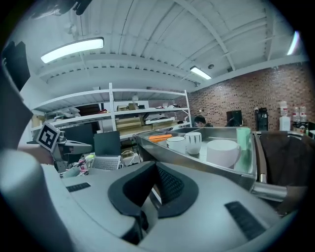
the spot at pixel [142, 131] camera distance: 1.4m.
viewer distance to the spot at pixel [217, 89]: 2.3m.
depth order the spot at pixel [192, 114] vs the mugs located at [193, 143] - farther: The spot at pixel [192, 114].
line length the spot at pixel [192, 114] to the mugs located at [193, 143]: 3.8m.
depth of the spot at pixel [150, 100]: 2.1m.
